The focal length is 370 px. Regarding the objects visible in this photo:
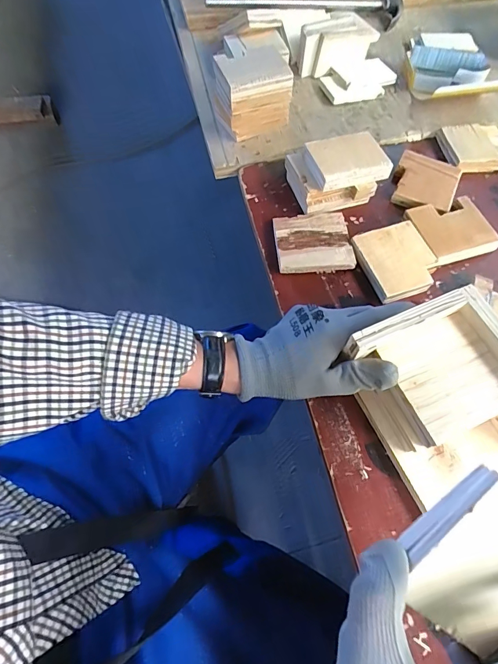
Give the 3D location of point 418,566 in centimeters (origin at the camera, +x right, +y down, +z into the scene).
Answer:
(9.4, 13.0, 20.5)

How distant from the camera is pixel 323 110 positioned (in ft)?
1.88

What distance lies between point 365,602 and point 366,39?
0.74m

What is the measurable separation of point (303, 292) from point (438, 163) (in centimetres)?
27.5

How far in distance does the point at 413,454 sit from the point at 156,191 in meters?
1.26

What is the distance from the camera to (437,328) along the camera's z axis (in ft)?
1.08

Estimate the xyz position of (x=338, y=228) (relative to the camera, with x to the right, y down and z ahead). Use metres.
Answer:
(0.113, -0.130, 0.461)

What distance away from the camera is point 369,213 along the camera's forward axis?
19.27 inches

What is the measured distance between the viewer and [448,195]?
467mm

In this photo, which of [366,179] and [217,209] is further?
[217,209]

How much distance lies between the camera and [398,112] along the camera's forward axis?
57.2 cm

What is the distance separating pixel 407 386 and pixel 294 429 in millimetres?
698

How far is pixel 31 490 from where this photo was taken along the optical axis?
0.40 m

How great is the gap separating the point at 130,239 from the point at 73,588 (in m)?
1.20

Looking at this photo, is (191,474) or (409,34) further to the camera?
(409,34)

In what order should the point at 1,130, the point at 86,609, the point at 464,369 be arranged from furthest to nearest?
1. the point at 1,130
2. the point at 86,609
3. the point at 464,369

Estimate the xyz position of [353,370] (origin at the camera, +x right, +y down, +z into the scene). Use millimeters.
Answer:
(92, 33, 321)

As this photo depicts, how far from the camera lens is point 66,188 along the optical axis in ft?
4.06

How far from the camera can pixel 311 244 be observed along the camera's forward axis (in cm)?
44.9

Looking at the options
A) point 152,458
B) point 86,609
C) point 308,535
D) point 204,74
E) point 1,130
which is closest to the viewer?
point 86,609

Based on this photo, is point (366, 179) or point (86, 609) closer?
point (86, 609)

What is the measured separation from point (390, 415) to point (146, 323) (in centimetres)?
24.1

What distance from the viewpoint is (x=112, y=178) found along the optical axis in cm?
128.1
